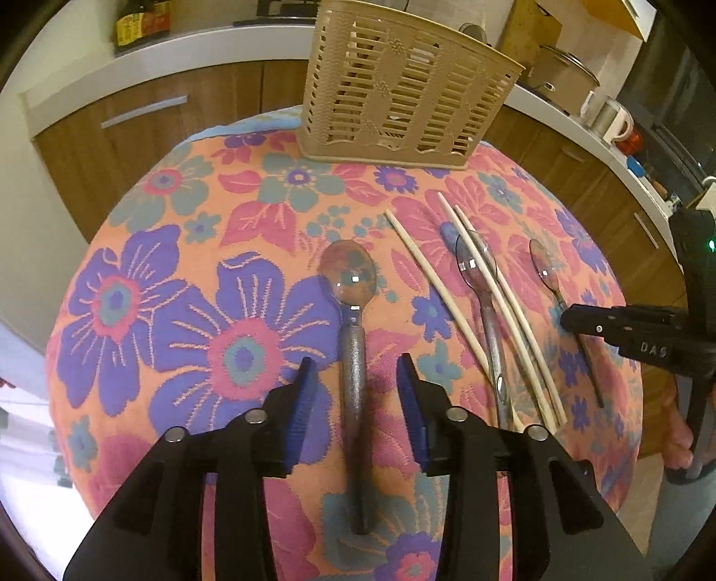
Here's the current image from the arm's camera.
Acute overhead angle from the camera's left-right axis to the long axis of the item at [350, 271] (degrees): 82
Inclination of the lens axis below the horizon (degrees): 57
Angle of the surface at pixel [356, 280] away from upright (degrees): 83
